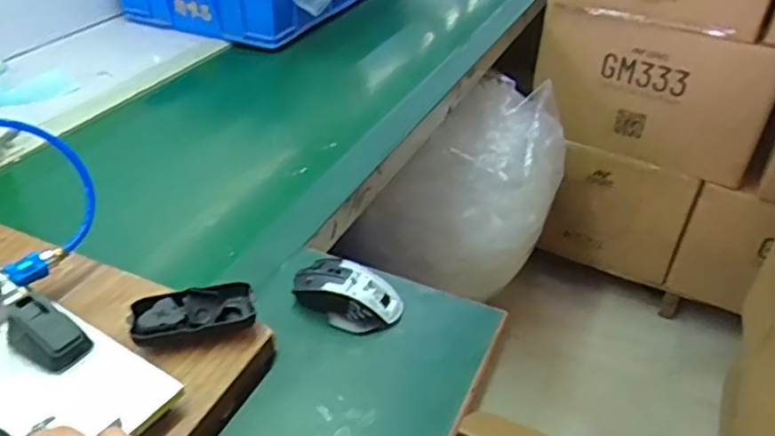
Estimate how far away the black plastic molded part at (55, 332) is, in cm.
53.4
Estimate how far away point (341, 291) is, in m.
0.645
